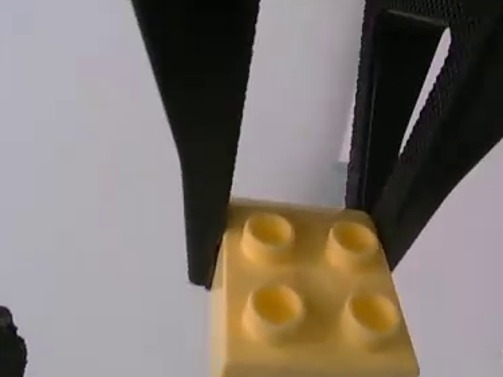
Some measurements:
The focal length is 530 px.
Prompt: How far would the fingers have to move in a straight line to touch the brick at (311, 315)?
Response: 17mm

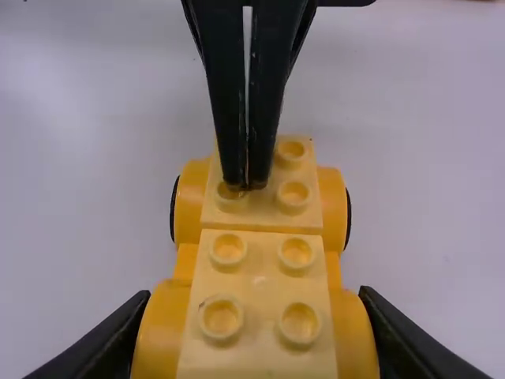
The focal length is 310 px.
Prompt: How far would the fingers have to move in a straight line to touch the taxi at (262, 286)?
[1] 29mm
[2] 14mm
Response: 1

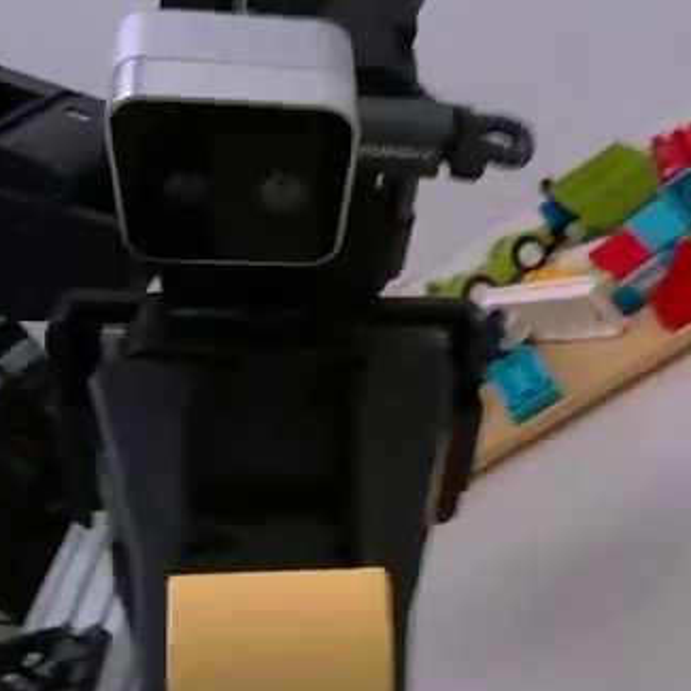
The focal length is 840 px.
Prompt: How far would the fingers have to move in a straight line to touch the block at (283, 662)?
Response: 25mm

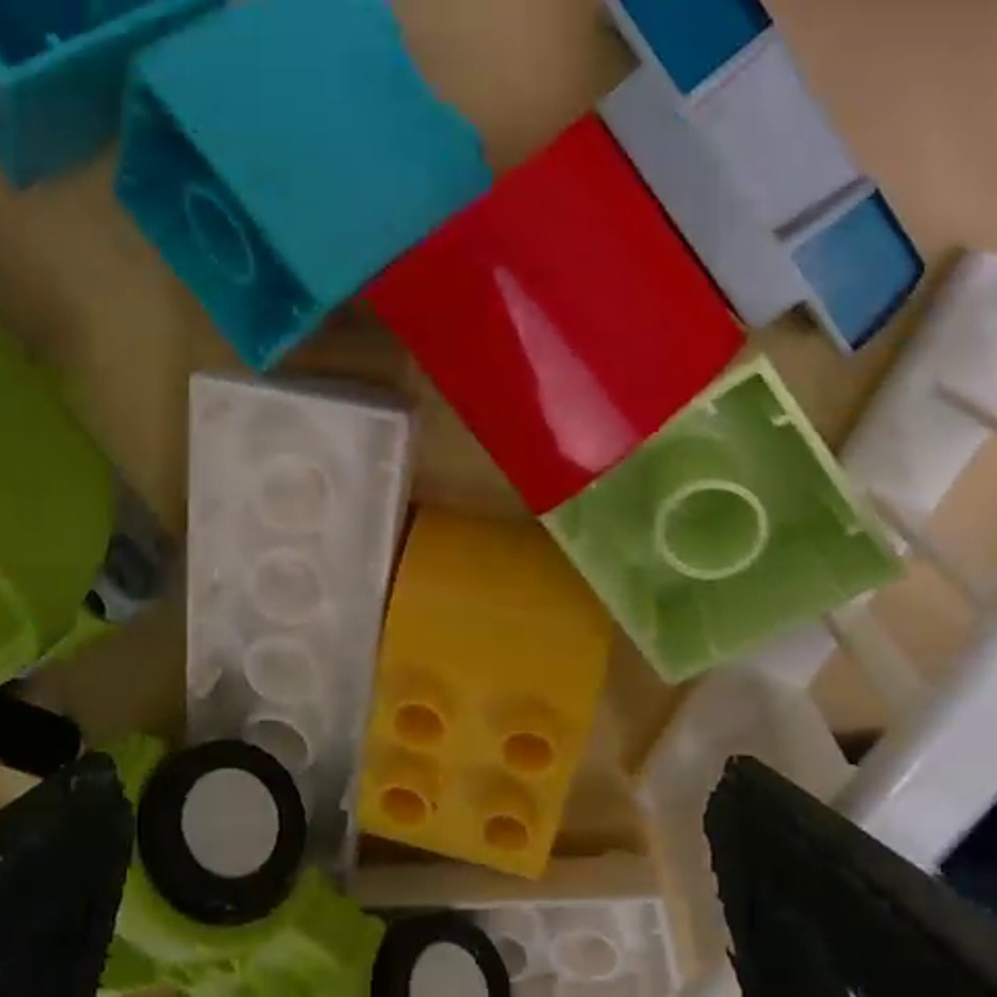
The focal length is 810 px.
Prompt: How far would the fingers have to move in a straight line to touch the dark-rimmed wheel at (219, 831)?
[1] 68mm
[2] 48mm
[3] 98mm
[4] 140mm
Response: 2

